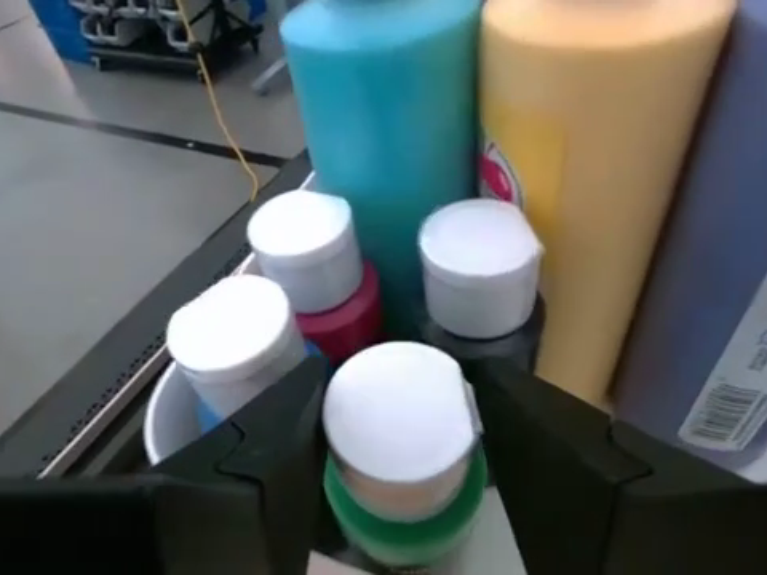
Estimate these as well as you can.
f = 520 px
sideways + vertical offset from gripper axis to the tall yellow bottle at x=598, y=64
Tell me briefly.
Just 36 millimetres right and 63 millimetres up.

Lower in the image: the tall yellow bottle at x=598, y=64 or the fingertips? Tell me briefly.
The fingertips are lower in the image.

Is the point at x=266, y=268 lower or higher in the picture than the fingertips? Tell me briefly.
The point at x=266, y=268 is higher in the picture.

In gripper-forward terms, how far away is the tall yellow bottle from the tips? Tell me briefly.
Approximately 11 millimetres.

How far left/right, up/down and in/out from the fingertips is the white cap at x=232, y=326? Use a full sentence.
The fingertips need to go 35 millimetres left, 14 millimetres up and 2 millimetres back.

